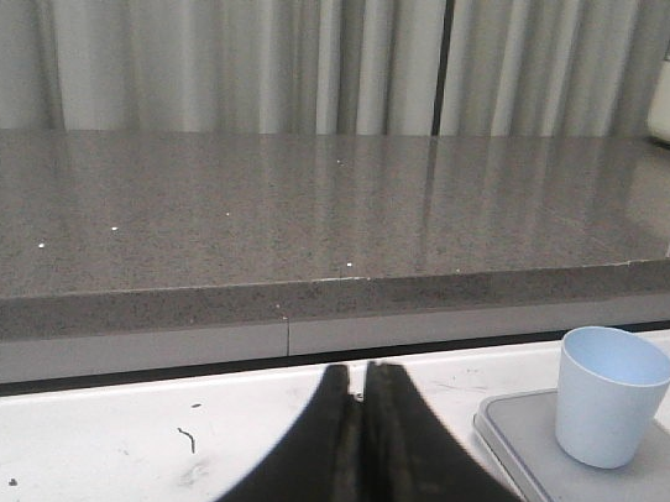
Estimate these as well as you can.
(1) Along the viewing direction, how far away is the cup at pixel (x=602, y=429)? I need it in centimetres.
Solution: ~42.6 centimetres
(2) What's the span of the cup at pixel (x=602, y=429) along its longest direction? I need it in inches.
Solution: ~4.0 inches
